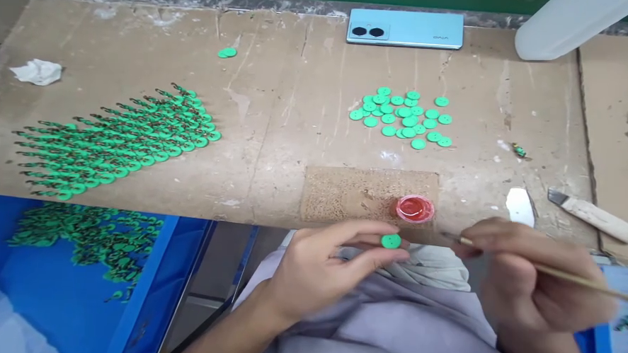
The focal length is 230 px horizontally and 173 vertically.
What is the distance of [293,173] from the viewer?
28.6 centimetres

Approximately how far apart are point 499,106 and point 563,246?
0.254 metres

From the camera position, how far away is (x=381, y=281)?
342mm

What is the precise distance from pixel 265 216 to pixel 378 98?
244 mm

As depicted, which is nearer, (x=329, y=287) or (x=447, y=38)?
(x=329, y=287)

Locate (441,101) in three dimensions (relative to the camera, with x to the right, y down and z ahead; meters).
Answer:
(0.169, -0.132, 0.271)

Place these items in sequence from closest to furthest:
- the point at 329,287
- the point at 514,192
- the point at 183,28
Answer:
the point at 329,287 < the point at 514,192 < the point at 183,28

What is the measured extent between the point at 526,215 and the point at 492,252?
0.190 metres

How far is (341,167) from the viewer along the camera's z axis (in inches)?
10.86

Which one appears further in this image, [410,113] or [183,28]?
[183,28]

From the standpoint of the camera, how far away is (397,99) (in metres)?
0.276

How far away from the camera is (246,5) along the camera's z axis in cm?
31.5

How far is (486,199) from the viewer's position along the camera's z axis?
0.256 metres

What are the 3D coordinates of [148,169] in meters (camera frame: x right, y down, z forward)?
(-0.208, -0.014, 0.308)

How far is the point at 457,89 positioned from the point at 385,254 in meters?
0.285

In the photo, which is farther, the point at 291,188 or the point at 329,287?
the point at 291,188

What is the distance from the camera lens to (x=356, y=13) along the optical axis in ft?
0.941

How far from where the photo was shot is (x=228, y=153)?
29.6cm

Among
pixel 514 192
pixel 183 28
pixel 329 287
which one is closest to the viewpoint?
pixel 329 287

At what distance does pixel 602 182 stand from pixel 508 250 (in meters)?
0.268

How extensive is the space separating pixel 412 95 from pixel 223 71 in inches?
10.49

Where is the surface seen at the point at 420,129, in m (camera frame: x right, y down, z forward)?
(0.137, -0.080, 0.270)

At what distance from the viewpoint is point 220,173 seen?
0.296 meters
